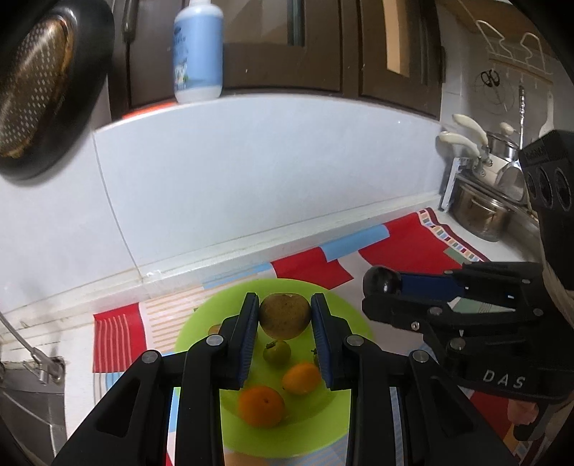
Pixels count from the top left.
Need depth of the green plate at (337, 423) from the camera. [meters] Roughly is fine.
about 0.14 meters
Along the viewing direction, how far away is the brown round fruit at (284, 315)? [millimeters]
about 103 millimeters
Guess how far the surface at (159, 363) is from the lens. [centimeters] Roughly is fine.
about 6 centimeters
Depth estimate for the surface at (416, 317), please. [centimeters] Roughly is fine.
about 9 centimeters
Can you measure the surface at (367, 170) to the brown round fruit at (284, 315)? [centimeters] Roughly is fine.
about 32 centimeters
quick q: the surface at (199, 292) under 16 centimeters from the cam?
no
